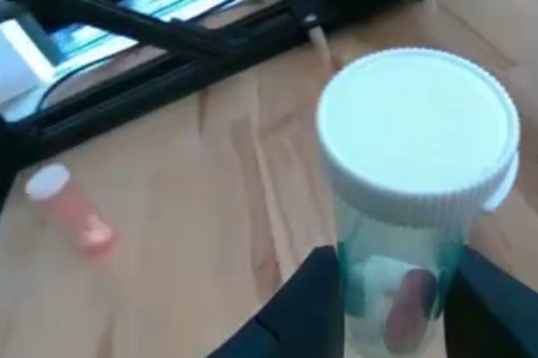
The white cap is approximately 2.3 cm in width.
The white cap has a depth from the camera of 6.4 cm.
